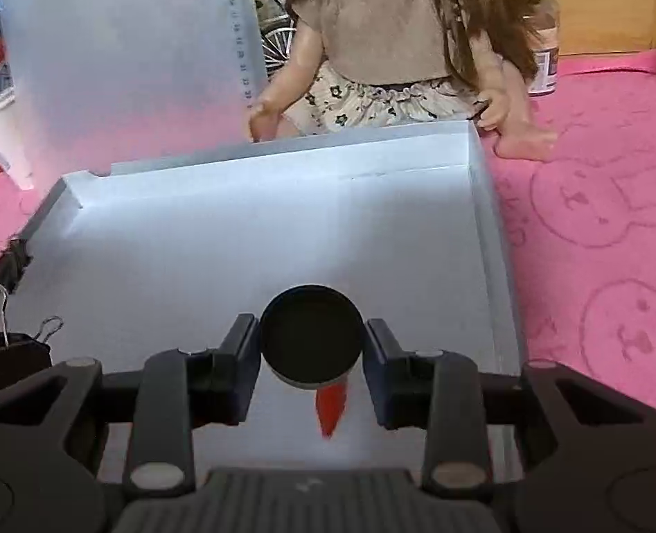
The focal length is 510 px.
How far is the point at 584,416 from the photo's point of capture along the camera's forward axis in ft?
0.250

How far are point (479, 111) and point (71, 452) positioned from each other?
303 mm

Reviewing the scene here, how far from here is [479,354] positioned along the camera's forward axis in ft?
0.739

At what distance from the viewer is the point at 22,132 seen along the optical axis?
385mm

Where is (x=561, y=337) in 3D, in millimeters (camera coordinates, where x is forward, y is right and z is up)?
(223, 109, -36)

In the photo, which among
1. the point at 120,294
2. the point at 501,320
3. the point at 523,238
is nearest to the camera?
the point at 501,320

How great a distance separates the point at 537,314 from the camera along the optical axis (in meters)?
0.236

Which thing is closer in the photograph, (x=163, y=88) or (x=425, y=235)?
(x=425, y=235)

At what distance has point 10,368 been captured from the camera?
0.155 m

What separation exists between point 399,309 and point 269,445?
0.296 ft

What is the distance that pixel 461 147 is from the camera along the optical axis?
30.3cm

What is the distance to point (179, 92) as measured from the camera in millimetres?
365

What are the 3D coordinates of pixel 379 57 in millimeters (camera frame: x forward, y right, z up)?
(327, 36, 140)

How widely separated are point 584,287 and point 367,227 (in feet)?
0.411

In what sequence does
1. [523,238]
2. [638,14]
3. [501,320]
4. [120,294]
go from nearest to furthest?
[501,320], [523,238], [120,294], [638,14]

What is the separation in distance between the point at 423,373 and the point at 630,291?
185mm

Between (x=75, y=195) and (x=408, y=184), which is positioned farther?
(x=75, y=195)

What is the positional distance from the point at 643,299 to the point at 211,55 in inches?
12.85

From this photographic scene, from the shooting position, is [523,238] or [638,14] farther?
[638,14]

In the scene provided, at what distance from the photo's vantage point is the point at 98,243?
0.332m

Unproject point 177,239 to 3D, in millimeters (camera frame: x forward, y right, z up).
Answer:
(319, -95, 16)

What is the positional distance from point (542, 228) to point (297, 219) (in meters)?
0.143

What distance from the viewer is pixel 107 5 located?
34.0 cm
